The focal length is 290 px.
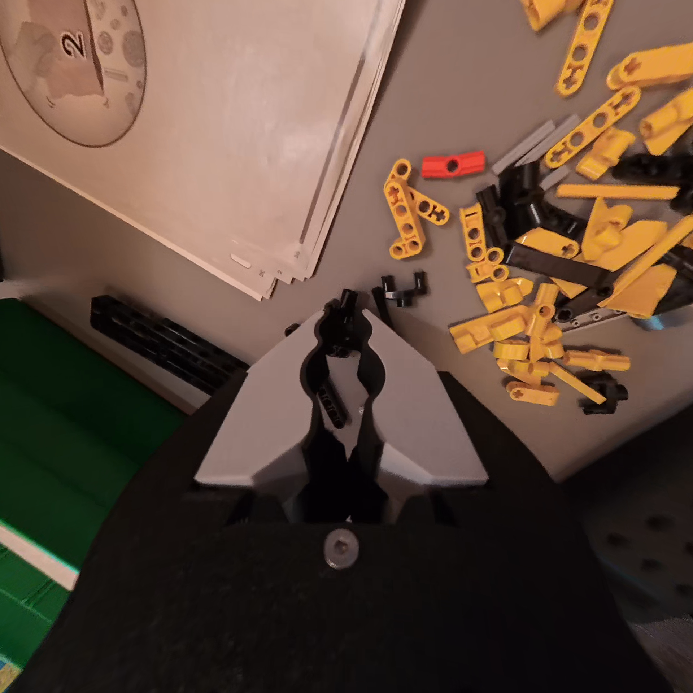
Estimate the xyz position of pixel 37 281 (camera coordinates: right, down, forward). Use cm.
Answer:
(-21.6, -4.5, 20.3)

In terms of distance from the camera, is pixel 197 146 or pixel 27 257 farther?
pixel 27 257

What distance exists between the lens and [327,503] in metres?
0.20

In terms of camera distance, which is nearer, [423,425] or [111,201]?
[423,425]

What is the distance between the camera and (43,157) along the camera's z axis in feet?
0.54

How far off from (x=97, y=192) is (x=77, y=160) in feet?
0.06

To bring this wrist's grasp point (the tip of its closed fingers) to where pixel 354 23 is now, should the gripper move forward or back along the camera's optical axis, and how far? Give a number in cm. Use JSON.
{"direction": "back", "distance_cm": 4.3}

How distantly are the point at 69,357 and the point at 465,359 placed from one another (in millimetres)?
258

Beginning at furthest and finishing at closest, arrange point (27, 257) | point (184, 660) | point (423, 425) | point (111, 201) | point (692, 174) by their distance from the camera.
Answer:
point (27, 257), point (111, 201), point (692, 174), point (423, 425), point (184, 660)

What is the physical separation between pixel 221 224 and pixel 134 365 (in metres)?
0.13

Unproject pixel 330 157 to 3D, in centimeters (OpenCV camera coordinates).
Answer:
(-0.7, -8.5, 13.1)

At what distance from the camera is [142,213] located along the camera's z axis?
0.539 feet

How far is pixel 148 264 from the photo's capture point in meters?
0.18

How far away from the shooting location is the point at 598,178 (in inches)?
4.50

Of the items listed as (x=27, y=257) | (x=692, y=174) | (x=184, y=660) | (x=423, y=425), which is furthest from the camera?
(x=27, y=257)

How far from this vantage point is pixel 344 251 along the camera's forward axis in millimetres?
148

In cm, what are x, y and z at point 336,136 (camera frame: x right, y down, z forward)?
(-0.4, -9.2, 12.7)

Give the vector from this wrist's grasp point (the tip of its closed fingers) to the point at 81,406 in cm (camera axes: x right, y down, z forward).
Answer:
(-16.3, 5.1, 2.6)

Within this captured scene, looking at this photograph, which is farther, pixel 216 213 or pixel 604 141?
pixel 216 213

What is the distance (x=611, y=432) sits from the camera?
0.15 meters

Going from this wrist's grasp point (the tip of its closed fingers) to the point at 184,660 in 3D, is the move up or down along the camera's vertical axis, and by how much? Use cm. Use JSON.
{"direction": "down", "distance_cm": 5.6}

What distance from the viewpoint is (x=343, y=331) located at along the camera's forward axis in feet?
0.51

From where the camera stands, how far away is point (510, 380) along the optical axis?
0.507ft

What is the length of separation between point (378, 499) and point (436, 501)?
0.470 feet

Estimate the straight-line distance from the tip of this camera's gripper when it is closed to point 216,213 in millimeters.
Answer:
89

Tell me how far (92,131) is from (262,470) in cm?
20.1

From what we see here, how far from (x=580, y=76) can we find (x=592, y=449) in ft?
0.56
